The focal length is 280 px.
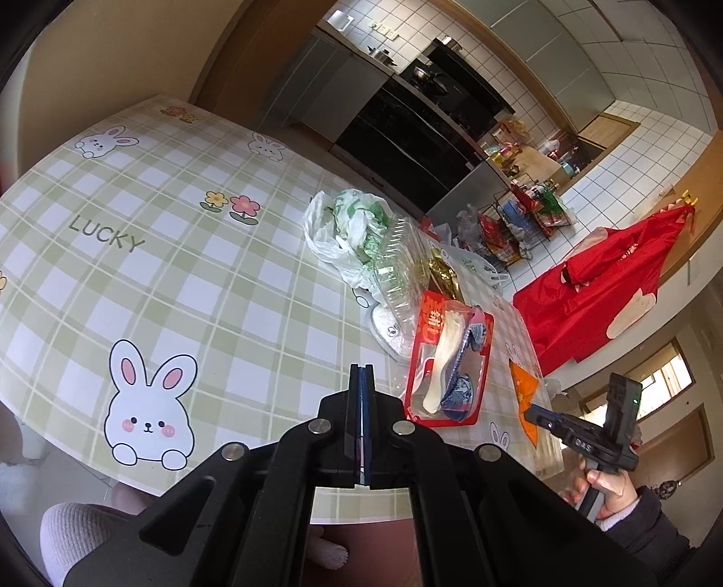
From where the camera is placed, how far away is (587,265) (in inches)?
32.80

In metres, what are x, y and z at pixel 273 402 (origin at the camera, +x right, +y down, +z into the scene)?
(-0.073, 0.087, 0.217)

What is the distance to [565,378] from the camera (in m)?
1.08

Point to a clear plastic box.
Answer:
(397, 266)

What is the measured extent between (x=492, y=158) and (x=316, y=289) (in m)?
2.14

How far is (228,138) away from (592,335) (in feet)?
4.25

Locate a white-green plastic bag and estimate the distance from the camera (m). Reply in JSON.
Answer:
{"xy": [348, 231], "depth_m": 0.351}

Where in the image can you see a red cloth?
(602, 281)

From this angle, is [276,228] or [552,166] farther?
[552,166]

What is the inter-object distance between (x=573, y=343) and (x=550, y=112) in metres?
2.28

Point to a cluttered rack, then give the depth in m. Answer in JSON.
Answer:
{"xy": [529, 222], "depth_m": 1.454}

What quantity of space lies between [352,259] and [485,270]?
135.1cm

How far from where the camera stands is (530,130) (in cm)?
190.1

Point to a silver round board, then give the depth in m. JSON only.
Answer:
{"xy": [388, 330], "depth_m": 0.333}

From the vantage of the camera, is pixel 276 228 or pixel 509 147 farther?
pixel 509 147

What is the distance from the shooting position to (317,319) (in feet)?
0.99

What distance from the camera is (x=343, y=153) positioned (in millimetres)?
1928

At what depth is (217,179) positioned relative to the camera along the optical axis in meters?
0.32

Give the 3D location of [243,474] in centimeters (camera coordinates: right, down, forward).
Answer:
(-3.2, 4.9, 6.1)

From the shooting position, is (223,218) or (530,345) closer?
(223,218)

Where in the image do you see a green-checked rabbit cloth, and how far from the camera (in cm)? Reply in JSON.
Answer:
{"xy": [181, 252], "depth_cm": 23.3}

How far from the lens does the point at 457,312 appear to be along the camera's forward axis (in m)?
0.26

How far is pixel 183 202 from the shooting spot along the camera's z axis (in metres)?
0.26
